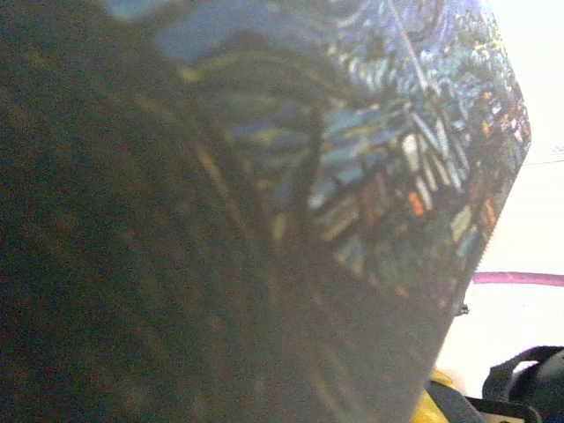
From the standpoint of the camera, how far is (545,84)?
22.33 inches

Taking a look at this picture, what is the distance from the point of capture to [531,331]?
0.637m

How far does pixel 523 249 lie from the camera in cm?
70.6

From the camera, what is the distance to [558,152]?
0.707m

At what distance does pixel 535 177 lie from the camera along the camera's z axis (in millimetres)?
748

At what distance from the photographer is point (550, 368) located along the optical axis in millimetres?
201

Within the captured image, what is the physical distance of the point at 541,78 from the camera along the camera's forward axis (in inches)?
22.02

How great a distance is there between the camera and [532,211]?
0.733 metres

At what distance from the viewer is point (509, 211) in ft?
2.454
